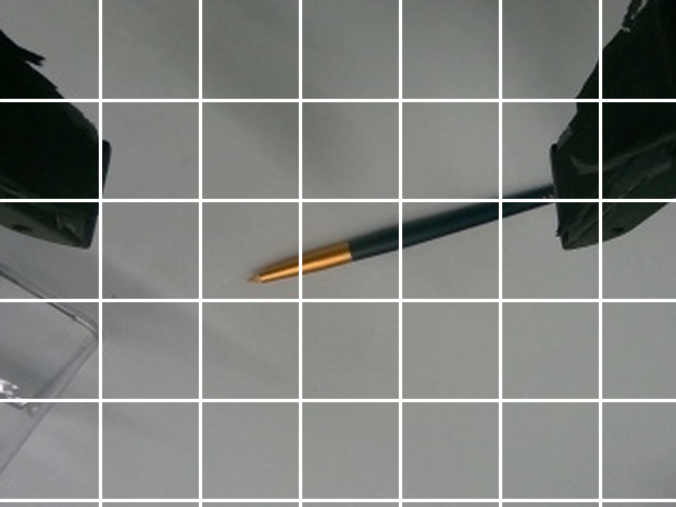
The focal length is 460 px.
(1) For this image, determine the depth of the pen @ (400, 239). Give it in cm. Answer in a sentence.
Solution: The camera is 16.7 centimetres from the pen @ (400, 239).
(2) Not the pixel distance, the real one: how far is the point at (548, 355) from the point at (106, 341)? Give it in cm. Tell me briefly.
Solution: roughly 18.7 centimetres
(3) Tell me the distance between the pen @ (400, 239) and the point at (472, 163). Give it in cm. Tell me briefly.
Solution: About 3.7 centimetres, straight-line.
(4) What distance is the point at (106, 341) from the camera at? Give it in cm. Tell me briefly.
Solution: Maybe 19.3 centimetres.
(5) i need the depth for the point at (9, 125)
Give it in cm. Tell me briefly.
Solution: 7.3 centimetres or so.
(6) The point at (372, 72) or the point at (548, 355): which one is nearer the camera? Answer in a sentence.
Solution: The point at (372, 72) is the nearer one.
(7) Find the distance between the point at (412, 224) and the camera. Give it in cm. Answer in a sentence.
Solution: I'd estimate 17.0 centimetres.
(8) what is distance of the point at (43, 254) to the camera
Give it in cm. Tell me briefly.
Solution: 17.7 centimetres.
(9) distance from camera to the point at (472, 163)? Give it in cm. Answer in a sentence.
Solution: I'd say 16.0 centimetres.
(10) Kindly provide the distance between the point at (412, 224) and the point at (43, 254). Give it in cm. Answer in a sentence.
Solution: The distance is about 13.6 centimetres.
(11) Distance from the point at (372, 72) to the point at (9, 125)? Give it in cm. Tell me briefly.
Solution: Around 10.4 centimetres, point to point.
